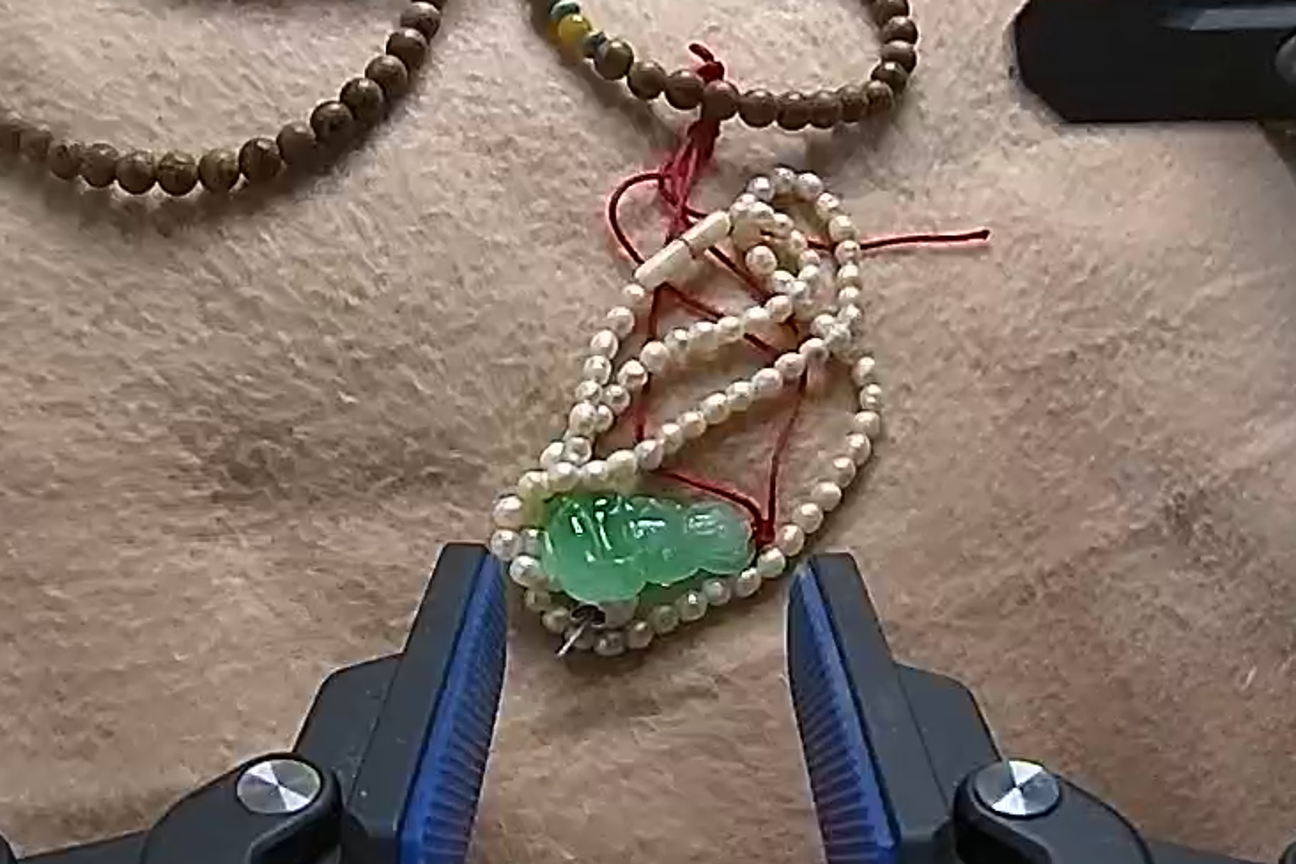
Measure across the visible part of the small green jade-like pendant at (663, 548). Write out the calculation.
Physical size ≈ 3.0 cm
Edges: (540, 548), (749, 548)
Size in pixels = 749 - 540 = 209 px
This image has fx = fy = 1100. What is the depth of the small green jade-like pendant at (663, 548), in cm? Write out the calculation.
Distance = focal length * physical size / size in pixels = 1100 * 3.0 / 209 = 15.8 cm
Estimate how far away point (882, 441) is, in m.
0.168
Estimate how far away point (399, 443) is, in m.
0.150
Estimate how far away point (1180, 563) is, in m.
0.172
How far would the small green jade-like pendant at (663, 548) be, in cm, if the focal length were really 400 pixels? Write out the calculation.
Distance = focal length * physical size / size in pixels = 400 * 3.0 / 209 = 5.7 cm
